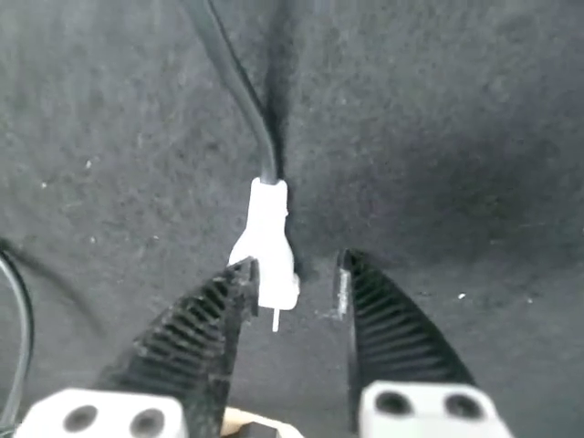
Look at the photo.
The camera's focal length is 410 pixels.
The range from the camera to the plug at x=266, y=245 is 11.7 cm.
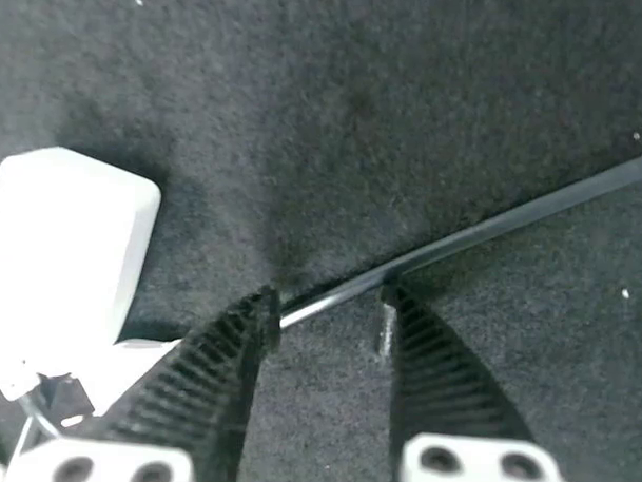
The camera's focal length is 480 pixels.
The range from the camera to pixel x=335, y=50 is 10.0 cm.
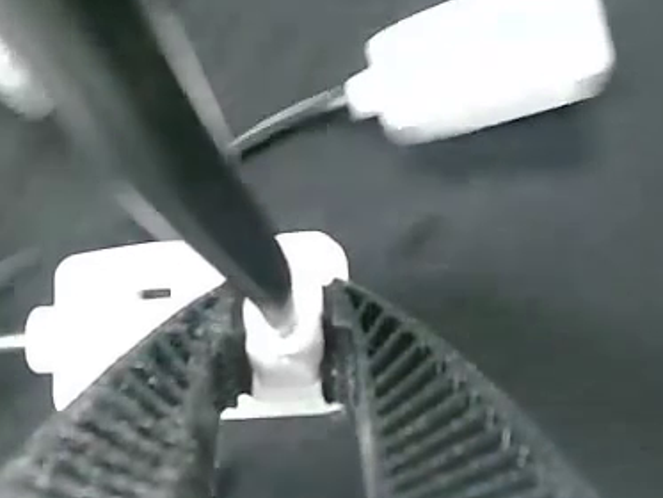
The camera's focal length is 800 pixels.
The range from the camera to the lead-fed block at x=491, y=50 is 19.3 cm.
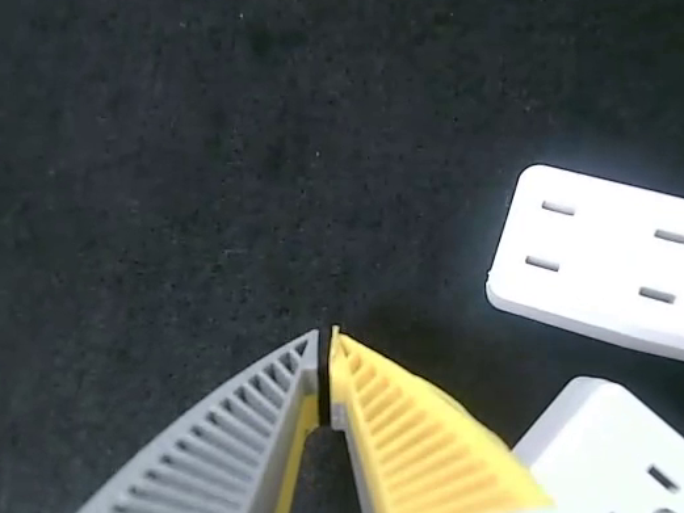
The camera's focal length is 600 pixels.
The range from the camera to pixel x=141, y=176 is 14.8 cm.
